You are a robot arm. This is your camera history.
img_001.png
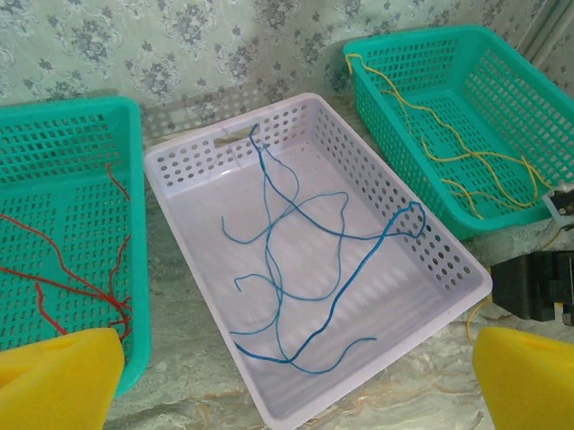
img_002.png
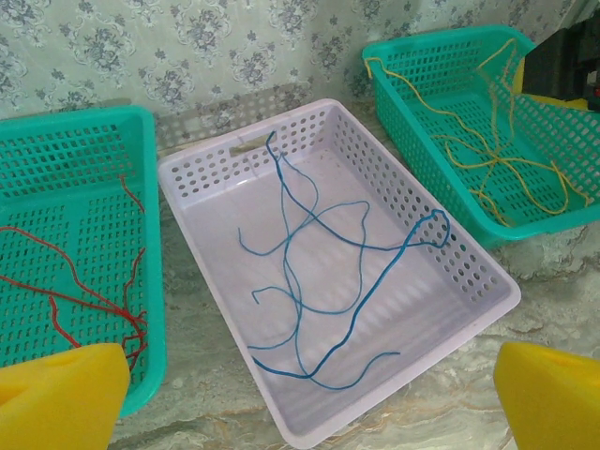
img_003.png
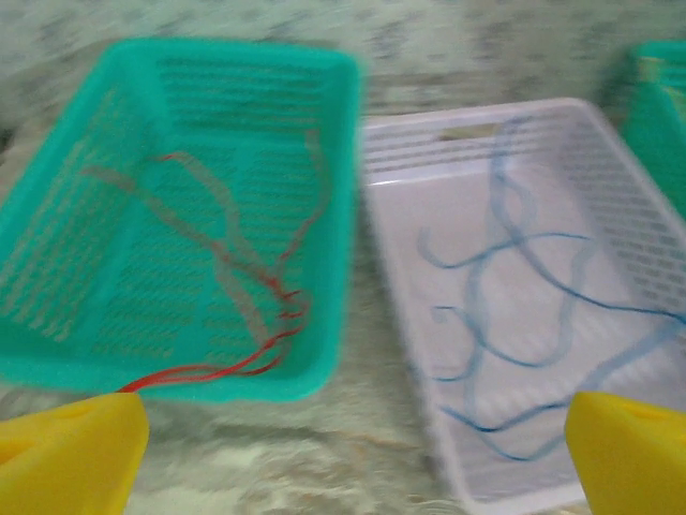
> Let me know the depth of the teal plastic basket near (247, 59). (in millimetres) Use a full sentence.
Relative to the camera, the teal plastic basket near (247, 59) sits at a depth of 432 millimeters.
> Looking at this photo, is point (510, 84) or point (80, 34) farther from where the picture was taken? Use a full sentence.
Between point (510, 84) and point (80, 34), the more distant from the lens is point (510, 84).
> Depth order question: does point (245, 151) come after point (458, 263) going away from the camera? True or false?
true
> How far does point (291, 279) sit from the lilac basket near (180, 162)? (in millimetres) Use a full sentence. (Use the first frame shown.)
Between the lilac basket near (180, 162) and point (291, 279), the distance is 200 millimeters.
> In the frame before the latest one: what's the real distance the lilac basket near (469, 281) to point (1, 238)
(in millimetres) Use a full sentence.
Taking depth into account, the lilac basket near (469, 281) and point (1, 238) are 565 millimeters apart.
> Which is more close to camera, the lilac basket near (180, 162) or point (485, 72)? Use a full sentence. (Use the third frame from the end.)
Looking at the lilac basket near (180, 162) and point (485, 72), what sits nearer the lens is the lilac basket near (180, 162).
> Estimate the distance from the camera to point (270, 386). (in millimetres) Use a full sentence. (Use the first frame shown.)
By my estimate, point (270, 386) is 358 millimeters from the camera.
